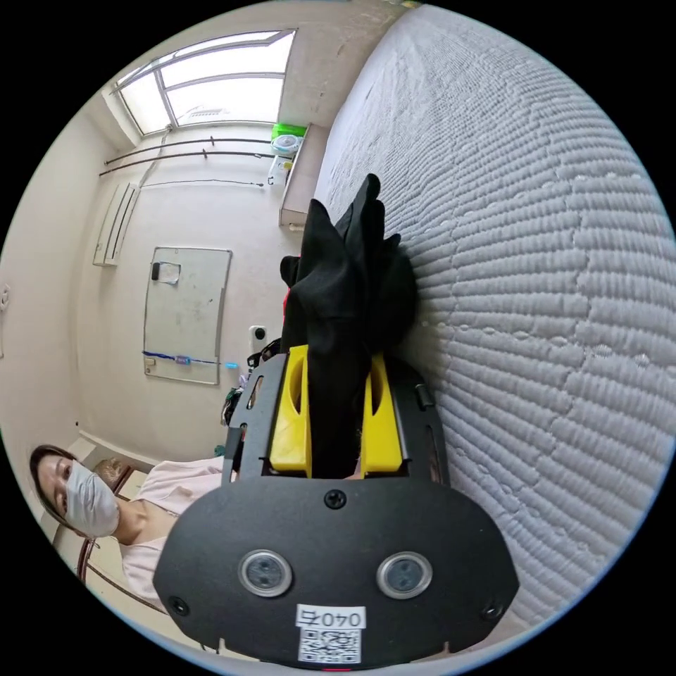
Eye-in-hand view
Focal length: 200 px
Using depth, how far is point x=421, y=264 from point x=451, y=366?
Options: 83 millimeters | 59 millimeters | 165 millimeters | 117 millimeters
Answer: 59 millimeters
Using depth, how far is point x=431, y=341 from point x=430, y=367?
Answer: 13 millimeters
Using depth, how far is point x=436, y=336 from point x=415, y=346?
Answer: 16 millimeters
Figure out whether point x=451, y=366 or point x=415, y=346 is nearer the camera.
Options: point x=451, y=366 | point x=415, y=346
Answer: point x=451, y=366
how far away is point x=431, y=341 from the camera in this shot
Options: 91 millimeters | 57 millimeters | 145 millimeters
Answer: 91 millimeters
Tell me the distance from the viewpoint to point x=436, y=336.
Options: 42 millimeters | 88 millimeters
Answer: 88 millimeters
Depth estimate for point x=421, y=264, please.
Options: 50 millimeters | 100 millimeters
Answer: 100 millimeters
Let me know whether point x=419, y=335 is farther from the camera than 61 millimeters.
Options: Yes | No
Answer: Yes
